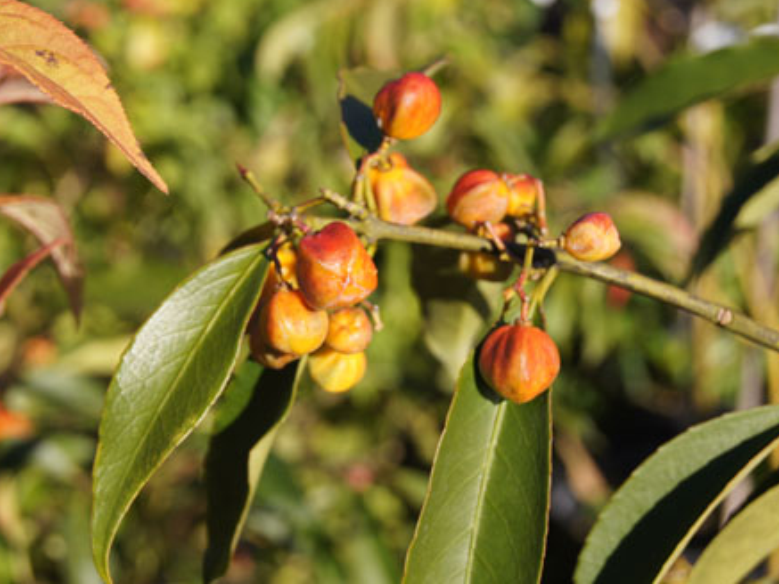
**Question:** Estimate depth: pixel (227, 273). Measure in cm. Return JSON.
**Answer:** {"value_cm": 16.9}

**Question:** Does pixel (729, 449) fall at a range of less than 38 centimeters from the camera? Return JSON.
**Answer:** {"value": true}

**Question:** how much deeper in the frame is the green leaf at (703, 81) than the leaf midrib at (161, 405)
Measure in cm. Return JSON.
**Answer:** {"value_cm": 8.7}

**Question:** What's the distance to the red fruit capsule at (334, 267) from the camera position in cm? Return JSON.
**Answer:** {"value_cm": 16.0}

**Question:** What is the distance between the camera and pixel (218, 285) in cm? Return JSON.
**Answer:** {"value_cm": 16.8}

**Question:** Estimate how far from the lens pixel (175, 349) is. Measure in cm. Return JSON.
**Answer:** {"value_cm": 16.6}

